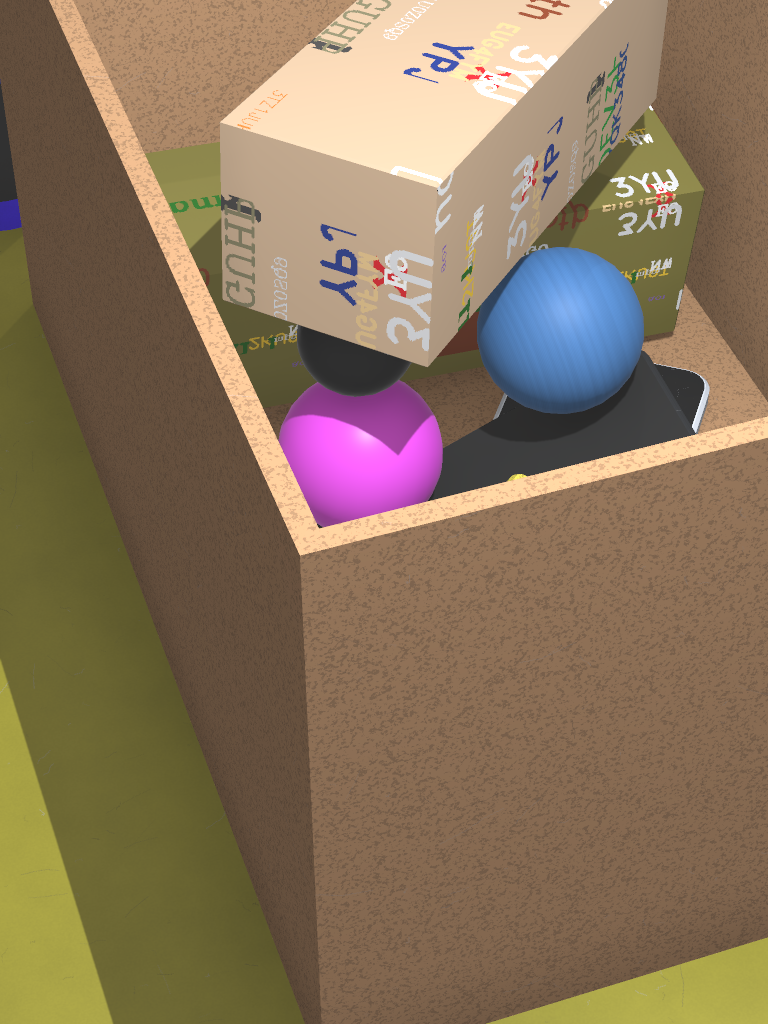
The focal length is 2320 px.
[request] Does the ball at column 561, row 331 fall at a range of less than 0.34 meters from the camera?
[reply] nope
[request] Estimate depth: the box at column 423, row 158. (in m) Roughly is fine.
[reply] 0.69
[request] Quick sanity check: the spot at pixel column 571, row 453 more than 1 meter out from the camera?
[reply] nope
